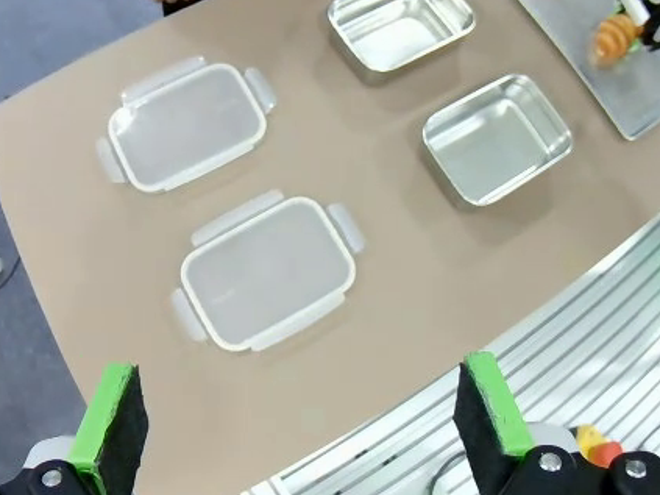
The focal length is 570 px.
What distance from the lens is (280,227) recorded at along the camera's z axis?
2.201 feet

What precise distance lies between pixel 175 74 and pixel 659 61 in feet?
2.52

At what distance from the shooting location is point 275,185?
68.4cm

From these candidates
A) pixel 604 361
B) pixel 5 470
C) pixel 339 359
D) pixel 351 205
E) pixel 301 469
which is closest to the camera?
pixel 339 359

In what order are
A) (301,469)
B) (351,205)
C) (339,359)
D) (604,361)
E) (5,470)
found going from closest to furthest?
(339,359) → (351,205) → (301,469) → (604,361) → (5,470)

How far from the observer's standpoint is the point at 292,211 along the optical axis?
0.68m

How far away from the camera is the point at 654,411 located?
79.9 centimetres

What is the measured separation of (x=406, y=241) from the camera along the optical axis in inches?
26.92

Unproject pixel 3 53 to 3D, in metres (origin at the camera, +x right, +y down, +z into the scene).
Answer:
(-1.124, -0.660, 1.649)

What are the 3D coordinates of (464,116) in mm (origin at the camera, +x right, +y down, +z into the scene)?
(176, -169, 711)

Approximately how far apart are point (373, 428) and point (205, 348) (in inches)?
10.75

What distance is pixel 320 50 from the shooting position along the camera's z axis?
73.7cm

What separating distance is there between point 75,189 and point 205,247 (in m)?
0.19

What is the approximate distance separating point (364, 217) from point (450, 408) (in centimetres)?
30.4

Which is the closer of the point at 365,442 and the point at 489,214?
the point at 489,214

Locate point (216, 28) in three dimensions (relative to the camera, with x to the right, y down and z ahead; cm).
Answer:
(-15.6, -30.1, 73.2)

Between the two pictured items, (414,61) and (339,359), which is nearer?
(339,359)

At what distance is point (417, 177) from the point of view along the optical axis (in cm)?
70.6

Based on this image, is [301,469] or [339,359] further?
[301,469]

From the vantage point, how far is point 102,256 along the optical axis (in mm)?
642

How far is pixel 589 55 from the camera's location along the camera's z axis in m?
0.79

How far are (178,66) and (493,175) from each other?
437 millimetres

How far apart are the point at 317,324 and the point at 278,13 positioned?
431 mm
